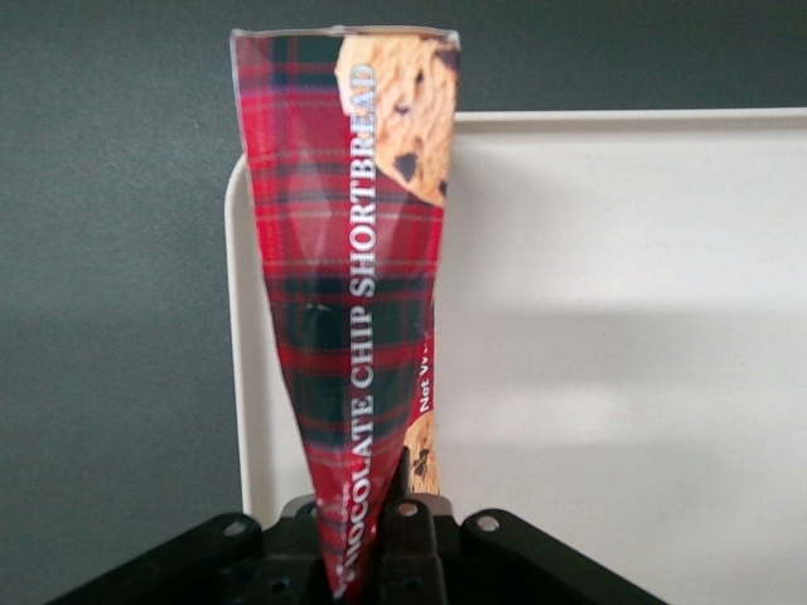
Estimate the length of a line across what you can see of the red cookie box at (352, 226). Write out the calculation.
Actual span ≈ 9.4 cm
Edge pixels: (344, 29), (367, 561)
Apparent span = √((367 - 344)² + (561 - 29)²) = 532 px
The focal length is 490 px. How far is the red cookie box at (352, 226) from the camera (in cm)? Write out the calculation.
Distance from the camera = focal length · actual span / apparent span = 490 · 9.4 / 532 = 8.7 cm
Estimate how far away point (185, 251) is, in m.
0.189
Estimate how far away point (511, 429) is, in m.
0.197
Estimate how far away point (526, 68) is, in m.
0.186
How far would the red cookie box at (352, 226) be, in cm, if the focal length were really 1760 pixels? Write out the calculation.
Distance from the camera = focal length · actual span / apparent span = 1760 · 9.4 / 532 = 31.1 cm
